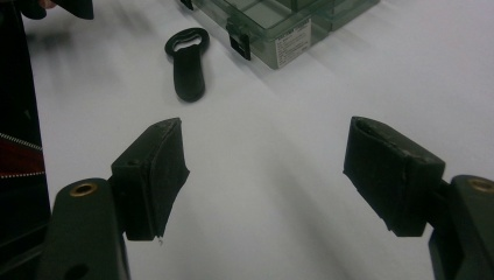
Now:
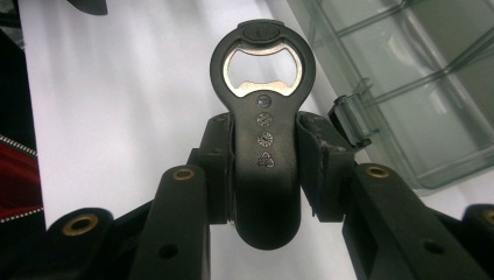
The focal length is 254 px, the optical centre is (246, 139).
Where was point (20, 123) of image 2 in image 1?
[24, 127]
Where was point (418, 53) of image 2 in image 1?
[278, 11]
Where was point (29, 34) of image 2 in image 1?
[37, 70]
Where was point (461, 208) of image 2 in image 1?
[319, 66]
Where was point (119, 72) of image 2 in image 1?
[100, 70]
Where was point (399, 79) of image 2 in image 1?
[270, 24]
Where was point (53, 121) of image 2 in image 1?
[52, 108]
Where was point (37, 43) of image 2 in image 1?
[42, 73]
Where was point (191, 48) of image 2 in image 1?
[147, 46]
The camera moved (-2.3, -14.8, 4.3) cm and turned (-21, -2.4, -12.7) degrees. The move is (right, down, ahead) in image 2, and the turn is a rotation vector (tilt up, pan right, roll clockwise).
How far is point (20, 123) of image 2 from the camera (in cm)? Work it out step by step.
In image 1: (24, 127)
Lens distortion: small
With the camera's turn undone = (24, 127) rotated by (21, 2.4, 12.7) degrees = (35, -24)
Parallax in y = -24 - 123 = -147 px
Pixels from centre = -24 - 139 = -163 px
Depth = (focal length × move down - pixels from centre × move ahead) / parallax = (254 × (-14.8) - (-163) × 4.3) / (-147) = (-3759.2 - (-700.9)) / (-147) = -3058.3 / (-147) = 20.8 cm
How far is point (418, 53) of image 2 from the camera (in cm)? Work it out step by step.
In image 1: (278, 11)
Lens distortion: small
With the camera's turn undone = (278, 11) rotated by (21, 2.4, 12.7) degrees = (350, -125)
Parallax in y = -125 - 53 = -178 px
Pixels from centre = -125 - 139 = -264 px
Depth = (focal length × move down - pixels from centre × move ahead) / parallax = (254 × (-14.8) - (-264) × 4.3) / (-178) = (-3759.2 - (-1135.2)) / (-178) = -2624 / (-178) = 14.7 cm
